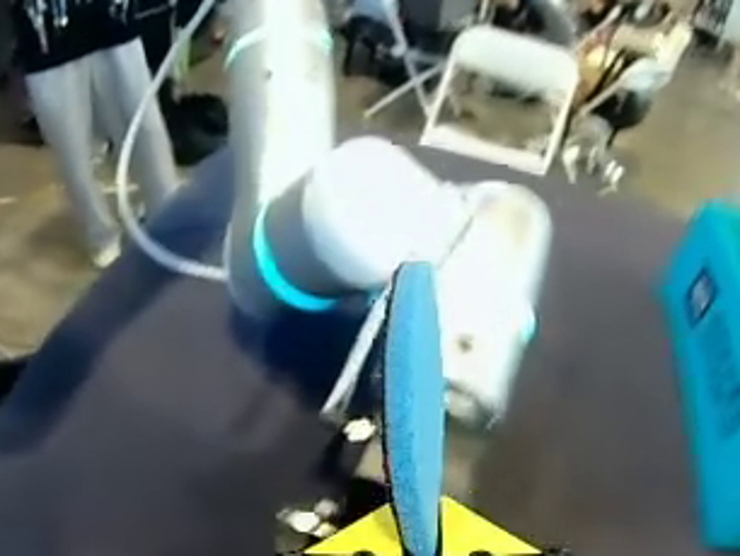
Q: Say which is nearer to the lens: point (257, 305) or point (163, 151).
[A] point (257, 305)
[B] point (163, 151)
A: [A] point (257, 305)
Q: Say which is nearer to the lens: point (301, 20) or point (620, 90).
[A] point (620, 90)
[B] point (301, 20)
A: [B] point (301, 20)
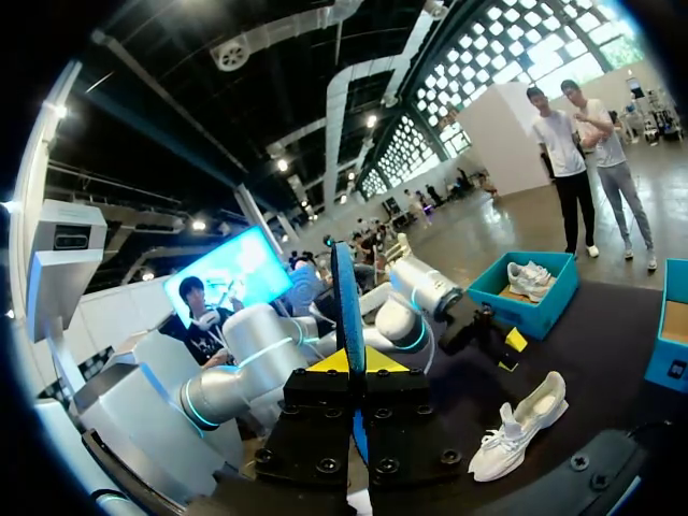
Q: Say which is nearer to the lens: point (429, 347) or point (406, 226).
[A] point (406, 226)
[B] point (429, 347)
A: [B] point (429, 347)
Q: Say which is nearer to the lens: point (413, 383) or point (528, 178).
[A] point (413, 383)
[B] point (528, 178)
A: [A] point (413, 383)
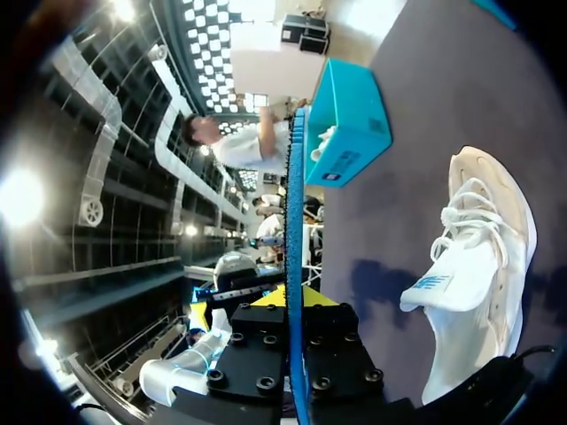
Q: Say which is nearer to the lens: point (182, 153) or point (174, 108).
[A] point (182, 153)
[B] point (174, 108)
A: [B] point (174, 108)
